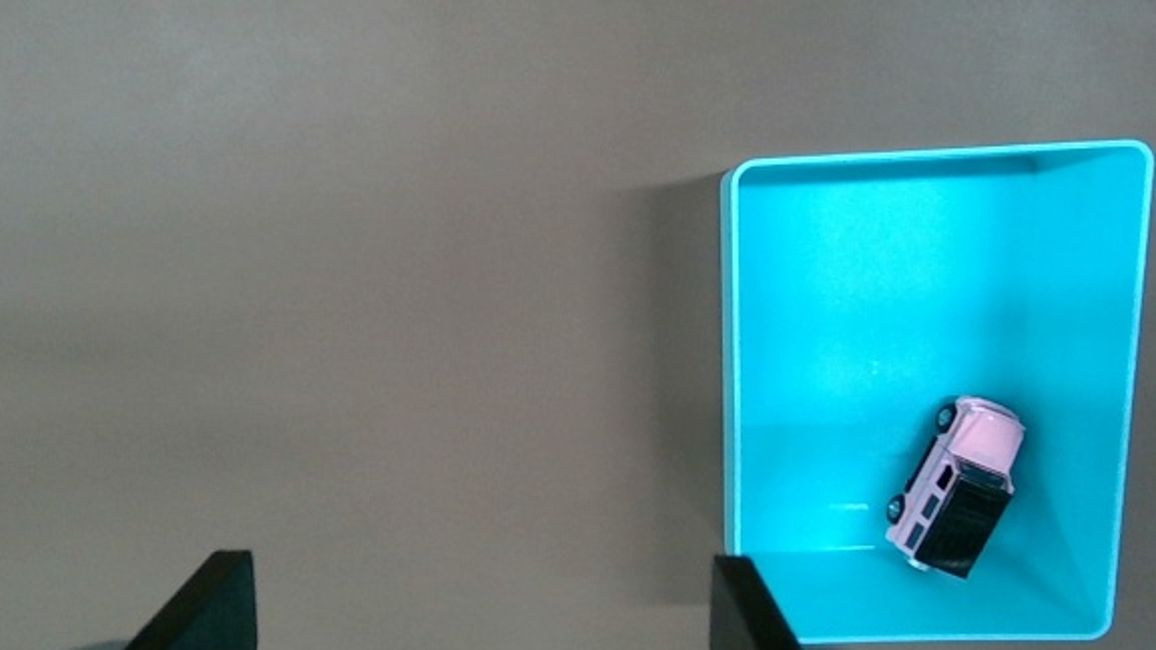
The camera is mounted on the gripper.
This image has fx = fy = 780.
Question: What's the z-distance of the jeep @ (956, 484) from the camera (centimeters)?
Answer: Roughly 53.6 centimeters

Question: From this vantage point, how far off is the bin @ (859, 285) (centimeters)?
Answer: Roughly 56.8 centimeters

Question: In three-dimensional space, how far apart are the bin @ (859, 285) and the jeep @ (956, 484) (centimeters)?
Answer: Roughly 15.2 centimeters

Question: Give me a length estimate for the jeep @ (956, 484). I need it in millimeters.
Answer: Roughly 130 millimeters

